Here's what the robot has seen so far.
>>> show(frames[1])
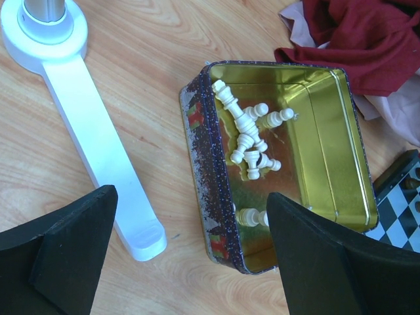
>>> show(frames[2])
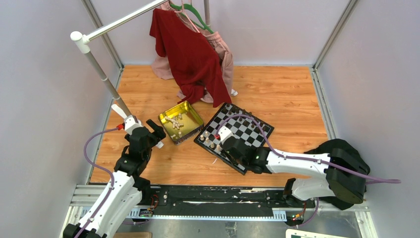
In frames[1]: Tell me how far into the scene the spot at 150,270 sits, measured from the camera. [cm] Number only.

22.9

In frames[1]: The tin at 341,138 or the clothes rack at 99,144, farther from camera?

tin

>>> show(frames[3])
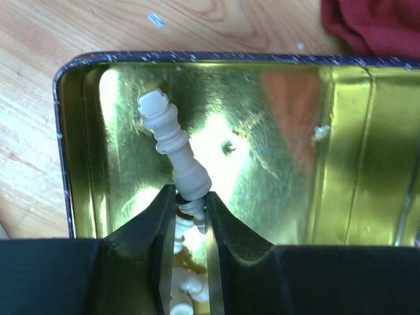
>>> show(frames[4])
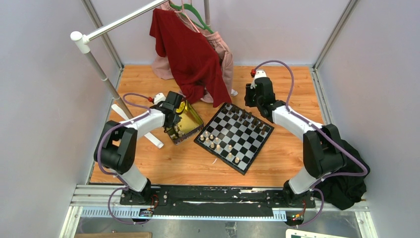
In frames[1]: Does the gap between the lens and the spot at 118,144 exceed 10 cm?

Yes

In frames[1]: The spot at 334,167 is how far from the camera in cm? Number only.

32.1

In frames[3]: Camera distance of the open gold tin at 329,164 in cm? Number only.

18.7

